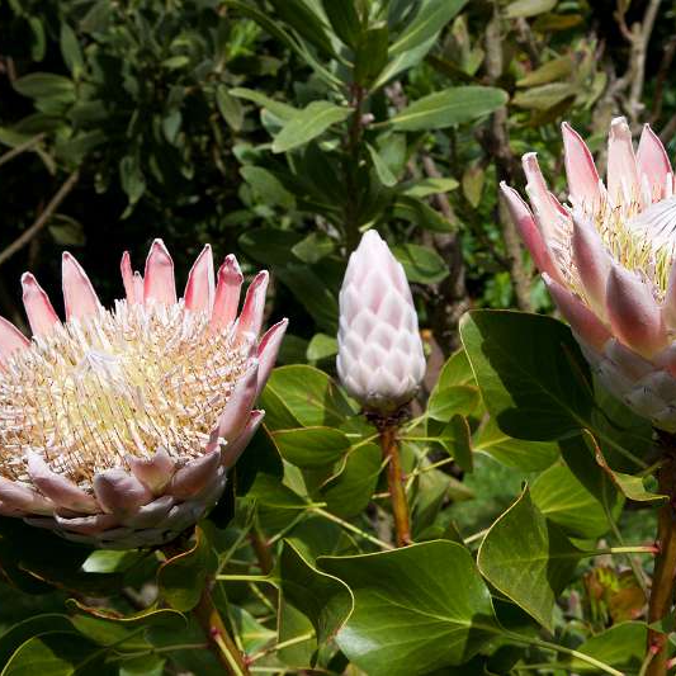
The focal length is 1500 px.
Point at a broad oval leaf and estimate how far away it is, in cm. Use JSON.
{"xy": [528, 558], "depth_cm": 67.7}
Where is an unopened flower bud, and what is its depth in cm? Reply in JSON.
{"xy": [378, 330], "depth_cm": 74.4}
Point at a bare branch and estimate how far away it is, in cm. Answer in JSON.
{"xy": [17, 241], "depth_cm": 168.2}
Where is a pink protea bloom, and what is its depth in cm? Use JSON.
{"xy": [108, 403], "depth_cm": 68.4}
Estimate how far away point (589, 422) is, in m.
0.695
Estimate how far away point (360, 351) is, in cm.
74.9
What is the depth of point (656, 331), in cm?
61.8
